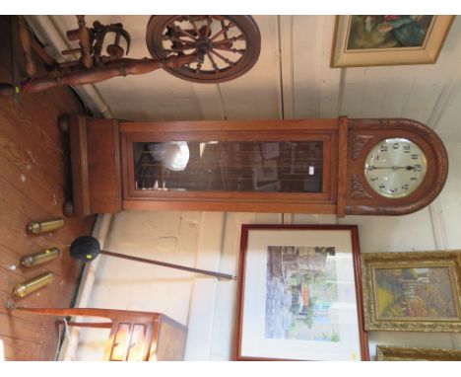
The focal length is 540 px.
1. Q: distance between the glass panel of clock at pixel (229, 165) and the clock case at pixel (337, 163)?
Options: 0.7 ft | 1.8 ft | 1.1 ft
1.8 ft
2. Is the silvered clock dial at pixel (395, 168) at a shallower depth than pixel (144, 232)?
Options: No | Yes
Yes
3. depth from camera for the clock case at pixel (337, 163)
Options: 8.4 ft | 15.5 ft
8.4 ft
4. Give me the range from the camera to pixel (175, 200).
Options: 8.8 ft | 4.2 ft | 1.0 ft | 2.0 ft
8.8 ft
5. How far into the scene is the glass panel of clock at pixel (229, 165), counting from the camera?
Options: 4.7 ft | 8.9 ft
8.9 ft
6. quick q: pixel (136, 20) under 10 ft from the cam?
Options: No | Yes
Yes
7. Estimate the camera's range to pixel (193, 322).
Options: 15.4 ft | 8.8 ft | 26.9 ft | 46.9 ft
8.8 ft
